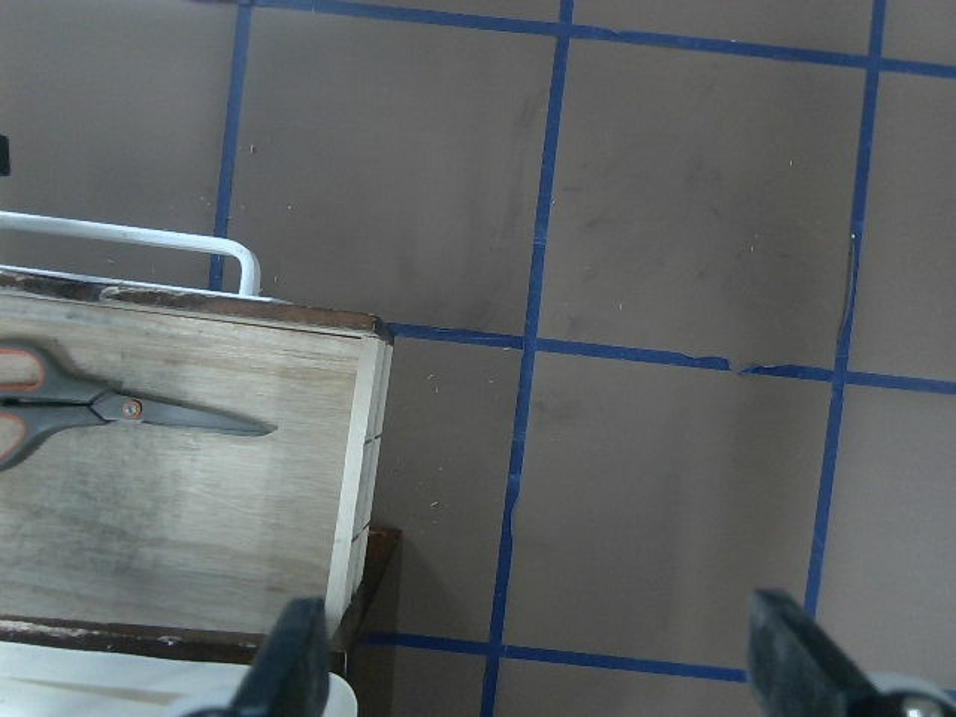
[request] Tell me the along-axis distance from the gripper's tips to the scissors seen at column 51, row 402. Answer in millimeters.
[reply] 245
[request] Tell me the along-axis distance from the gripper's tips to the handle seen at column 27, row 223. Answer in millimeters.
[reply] 231
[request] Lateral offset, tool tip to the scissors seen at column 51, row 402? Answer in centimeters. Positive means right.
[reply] -26.6
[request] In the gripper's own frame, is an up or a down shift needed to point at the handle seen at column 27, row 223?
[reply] up
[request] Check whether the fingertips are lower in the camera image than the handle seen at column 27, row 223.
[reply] yes
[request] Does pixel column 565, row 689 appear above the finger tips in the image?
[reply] no
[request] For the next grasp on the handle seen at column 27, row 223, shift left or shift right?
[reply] left
